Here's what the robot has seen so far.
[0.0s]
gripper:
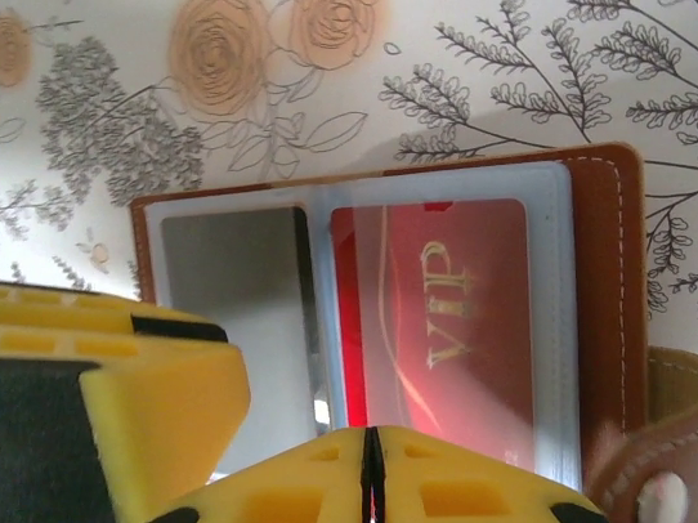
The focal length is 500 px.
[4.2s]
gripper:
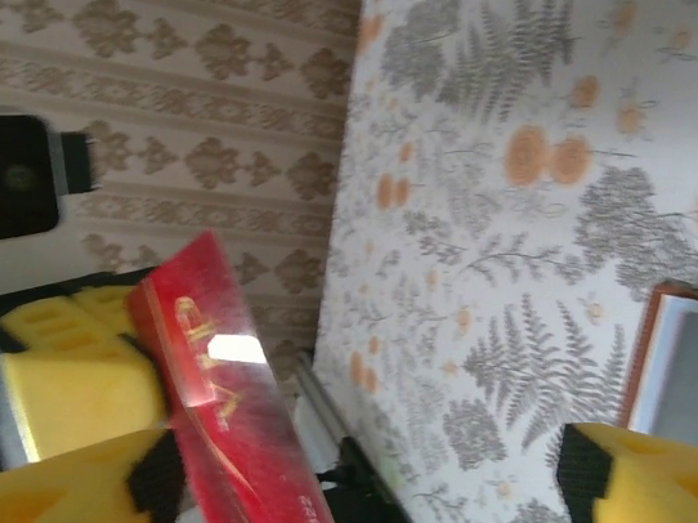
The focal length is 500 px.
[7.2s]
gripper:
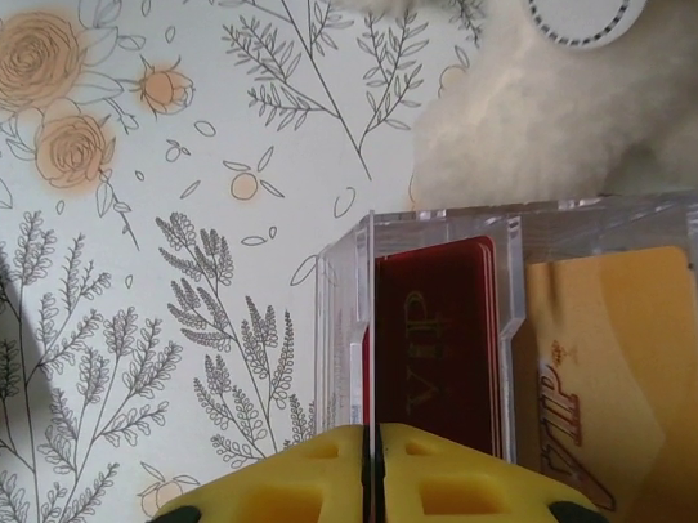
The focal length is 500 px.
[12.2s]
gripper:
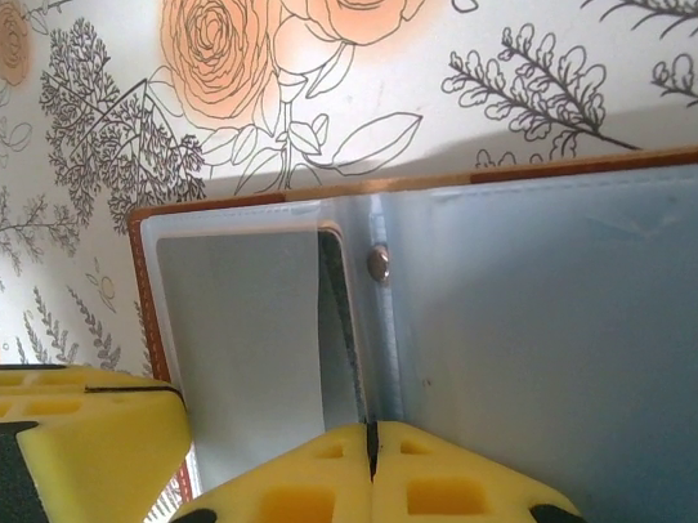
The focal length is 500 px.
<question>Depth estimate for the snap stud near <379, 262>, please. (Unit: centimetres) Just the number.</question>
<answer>8.9</answer>
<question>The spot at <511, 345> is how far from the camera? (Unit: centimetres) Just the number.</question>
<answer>7.5</answer>
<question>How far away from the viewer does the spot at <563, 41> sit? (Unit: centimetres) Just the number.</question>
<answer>6.9</answer>
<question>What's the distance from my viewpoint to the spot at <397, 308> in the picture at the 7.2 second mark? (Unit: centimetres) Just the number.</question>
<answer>11.7</answer>
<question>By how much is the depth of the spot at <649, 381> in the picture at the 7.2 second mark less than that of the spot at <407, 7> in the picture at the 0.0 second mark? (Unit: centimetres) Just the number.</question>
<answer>3.7</answer>
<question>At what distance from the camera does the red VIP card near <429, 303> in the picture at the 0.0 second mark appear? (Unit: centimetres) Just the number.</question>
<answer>11.2</answer>
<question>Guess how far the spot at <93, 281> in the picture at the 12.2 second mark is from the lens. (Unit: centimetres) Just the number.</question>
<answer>16.6</answer>
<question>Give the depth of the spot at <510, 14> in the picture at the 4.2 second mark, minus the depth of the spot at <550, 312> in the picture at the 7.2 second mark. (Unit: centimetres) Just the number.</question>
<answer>24.8</answer>
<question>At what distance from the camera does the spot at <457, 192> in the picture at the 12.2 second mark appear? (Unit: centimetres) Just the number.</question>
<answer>7.6</answer>
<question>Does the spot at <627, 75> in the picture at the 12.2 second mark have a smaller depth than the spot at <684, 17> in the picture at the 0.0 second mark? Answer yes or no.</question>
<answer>yes</answer>
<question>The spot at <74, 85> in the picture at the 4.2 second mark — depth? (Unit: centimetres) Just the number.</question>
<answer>59.6</answer>
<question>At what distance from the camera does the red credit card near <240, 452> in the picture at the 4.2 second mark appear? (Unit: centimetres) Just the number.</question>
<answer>10.6</answer>
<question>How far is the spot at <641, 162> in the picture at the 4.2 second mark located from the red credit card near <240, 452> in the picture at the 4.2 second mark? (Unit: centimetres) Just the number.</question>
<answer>24.2</answer>
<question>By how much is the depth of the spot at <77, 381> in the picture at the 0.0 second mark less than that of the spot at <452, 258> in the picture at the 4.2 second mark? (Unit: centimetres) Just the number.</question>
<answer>33.4</answer>
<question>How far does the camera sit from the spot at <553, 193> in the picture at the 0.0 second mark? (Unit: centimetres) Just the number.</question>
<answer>9.0</answer>
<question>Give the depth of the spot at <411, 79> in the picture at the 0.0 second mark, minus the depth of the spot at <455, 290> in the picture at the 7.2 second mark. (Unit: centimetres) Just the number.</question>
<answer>2.5</answer>
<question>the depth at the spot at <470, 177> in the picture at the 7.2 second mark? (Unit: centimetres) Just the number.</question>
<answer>12.1</answer>
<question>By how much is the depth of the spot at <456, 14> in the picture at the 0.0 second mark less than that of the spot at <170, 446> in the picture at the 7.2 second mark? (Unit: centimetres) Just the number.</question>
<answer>3.2</answer>
